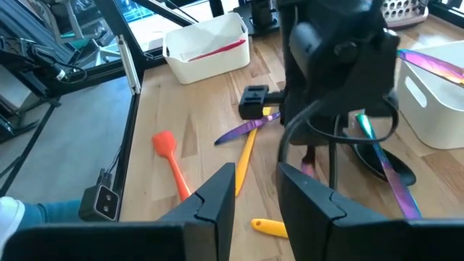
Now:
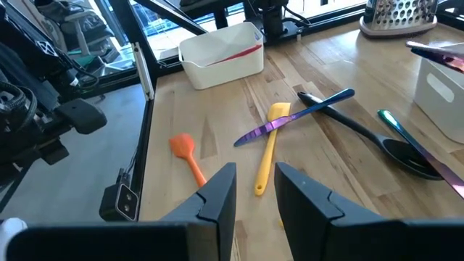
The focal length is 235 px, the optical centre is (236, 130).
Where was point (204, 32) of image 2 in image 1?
[190, 23]
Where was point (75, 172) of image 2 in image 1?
[73, 158]
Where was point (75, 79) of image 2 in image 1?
[62, 71]
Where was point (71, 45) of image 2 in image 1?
[64, 28]
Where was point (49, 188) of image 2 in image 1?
[48, 173]
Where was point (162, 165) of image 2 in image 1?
[144, 164]
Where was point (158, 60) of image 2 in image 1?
[144, 52]
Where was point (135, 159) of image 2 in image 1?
[119, 157]
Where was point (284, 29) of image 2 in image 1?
[273, 19]
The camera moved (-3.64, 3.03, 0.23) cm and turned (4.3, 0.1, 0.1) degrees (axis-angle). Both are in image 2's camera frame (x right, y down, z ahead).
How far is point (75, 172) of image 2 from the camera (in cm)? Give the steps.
Same point in image 1: (73, 158)
Lens distortion: small
With the camera's turn undone = (73, 158) rotated by (-4.3, -0.1, -0.1) degrees = (71, 176)
Shift in x = 71 − 75 = -4 px, too small to triangulate
Depth by eye ≈ 168.1 cm
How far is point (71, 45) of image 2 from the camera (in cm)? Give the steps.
Same point in image 1: (64, 28)
Lens distortion: small
With the camera's turn undone = (64, 28) rotated by (-4.3, -0.1, -0.1) degrees = (68, 49)
Shift in y = 49 − 45 = 4 px, too small to triangulate
Depth by eye ≈ 221.3 cm
